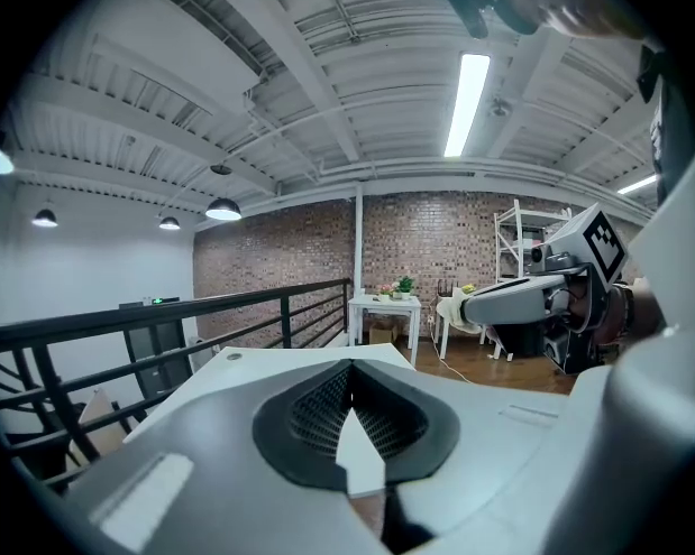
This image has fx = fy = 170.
- How far back from the lens is pixel (422, 144)? Reply in plain English.
- Depth: 209 cm.
- Depth reading at pixel (483, 158)? Reply in plain English.
- Approximately 169 cm.
- How far from the camera would you say pixel (491, 182) is? Reply in plain English.
- About 210 cm.
- Find the depth of pixel (410, 129). Reply in plain English.
- That's 183 cm.
- what is distance of pixel (245, 238) to the camera
Reply in plain English.
- 375 cm or so.
